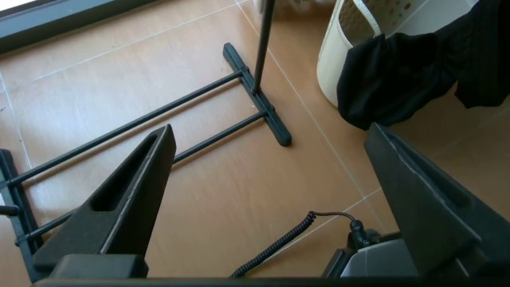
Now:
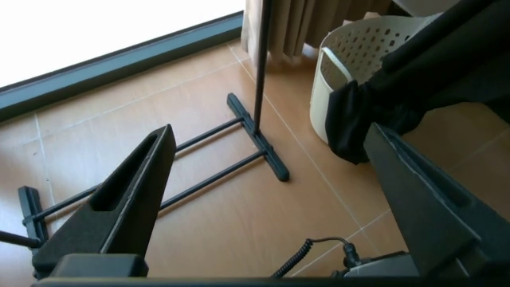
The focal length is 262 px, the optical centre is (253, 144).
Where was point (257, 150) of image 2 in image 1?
[257, 111]
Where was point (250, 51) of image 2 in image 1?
out of view
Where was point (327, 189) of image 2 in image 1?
[332, 155]
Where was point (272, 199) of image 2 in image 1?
[272, 165]
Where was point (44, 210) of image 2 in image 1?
[20, 174]
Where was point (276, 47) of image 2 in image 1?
out of view
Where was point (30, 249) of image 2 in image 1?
[8, 216]
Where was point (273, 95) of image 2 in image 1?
[275, 45]
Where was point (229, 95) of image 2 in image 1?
[226, 45]
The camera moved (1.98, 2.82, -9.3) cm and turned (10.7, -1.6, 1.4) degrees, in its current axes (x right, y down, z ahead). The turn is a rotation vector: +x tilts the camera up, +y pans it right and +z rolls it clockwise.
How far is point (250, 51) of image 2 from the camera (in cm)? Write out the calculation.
Match in image 1: out of view, so can't triangulate
Estimated depth ≈ 109.1 cm
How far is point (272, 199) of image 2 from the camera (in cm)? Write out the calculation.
Match in image 1: (272, 165)
Lens distortion: small
Corrected for the turn = (272, 165) rotated by (-10.7, 1.6, -1.4) degrees = (281, 215)
Disparity in y = 215 - 199 = 16 px
Pixels from centre = 215 - 144 = 71 px
Depth = (focal length × move down - pixels from centre × move ahead) / disparity = (262 × 2.82 - 71 × (-9.3)) / 16 = (738.84 - (-660.3)) / 16 = 1399.14 / 16 = 87.4 cm
